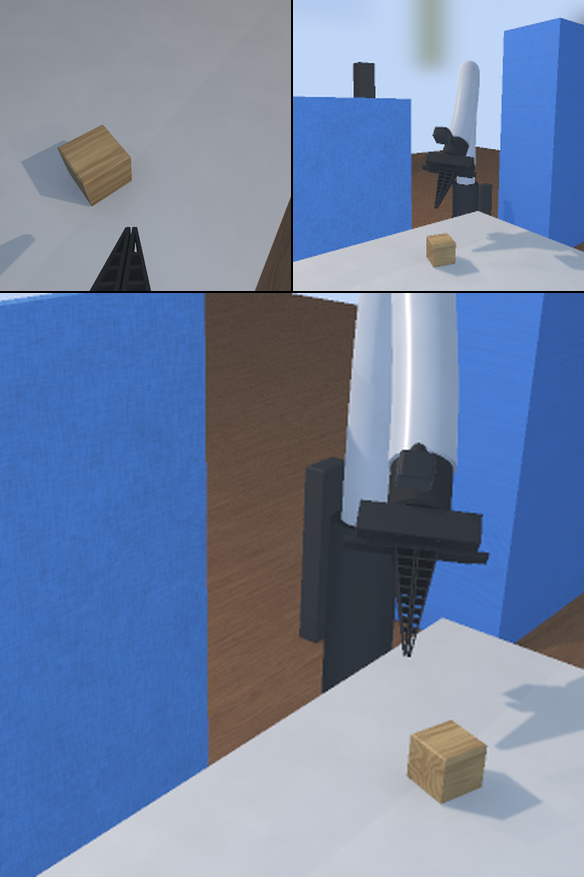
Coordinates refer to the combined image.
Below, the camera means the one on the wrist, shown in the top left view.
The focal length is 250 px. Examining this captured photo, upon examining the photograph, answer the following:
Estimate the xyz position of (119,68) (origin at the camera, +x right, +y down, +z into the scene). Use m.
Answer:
(-0.034, -0.101, 0.327)

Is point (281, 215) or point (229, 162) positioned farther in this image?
point (229, 162)

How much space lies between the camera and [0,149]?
0.815ft

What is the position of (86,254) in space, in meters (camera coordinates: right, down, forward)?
(-0.046, 0.085, 0.193)

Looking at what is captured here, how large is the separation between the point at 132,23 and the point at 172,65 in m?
0.12

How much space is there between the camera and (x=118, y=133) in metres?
0.26

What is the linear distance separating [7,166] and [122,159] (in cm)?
12.0

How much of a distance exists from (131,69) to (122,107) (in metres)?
0.07

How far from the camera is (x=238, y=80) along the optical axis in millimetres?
320

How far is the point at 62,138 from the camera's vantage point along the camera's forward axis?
0.847 feet

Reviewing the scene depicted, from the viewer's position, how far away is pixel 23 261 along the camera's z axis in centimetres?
18.9

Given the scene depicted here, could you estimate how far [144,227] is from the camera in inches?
8.10

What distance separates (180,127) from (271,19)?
0.972 ft

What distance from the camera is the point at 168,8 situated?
424mm

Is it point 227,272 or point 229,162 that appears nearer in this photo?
point 227,272

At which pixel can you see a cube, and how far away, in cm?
[97, 164], 19.2 cm

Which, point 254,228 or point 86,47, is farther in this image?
point 86,47

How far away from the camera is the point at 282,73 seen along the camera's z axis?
332 millimetres
